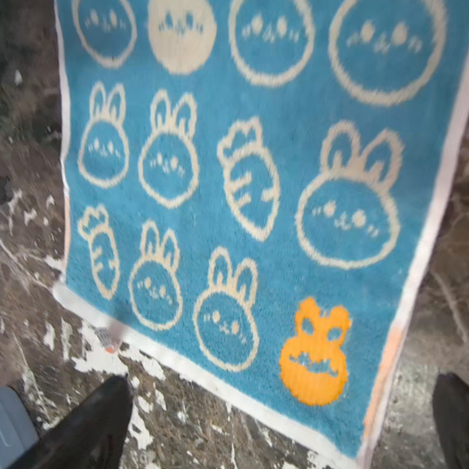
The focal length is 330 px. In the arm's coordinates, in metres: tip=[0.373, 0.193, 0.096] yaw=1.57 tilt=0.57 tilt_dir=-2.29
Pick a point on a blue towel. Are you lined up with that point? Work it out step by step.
Blue towel: pixel (270, 58)
Going straight down, the gripper lands at: (347, 294)
Gap right in the picture ≈ -0.042 m
Gap up in the picture ≈ 0.116 m
Picture right, in the arm's axes = (cos(yaw), sin(yaw)) = (cos(1.57), sin(1.57)) = (0.001, 1.000)
Picture up, in the arm's axes = (-sin(yaw), cos(yaw)) = (-1.000, 0.001)
Move = gap right * picture right + gap up * picture up = -0.042 * (0.001, 1.000) + 0.116 * (-1.000, 0.001) = (-0.116, -0.042) m
New position = tip + move = (0.373, 0.193) + (-0.116, -0.042) = (0.257, 0.151) m
Distance to move = sqrt((-0.116)^2 + (-0.042)^2) = 0.123 m
Lined up (within 0.02 m)? 0.123 >= 0.02, so no
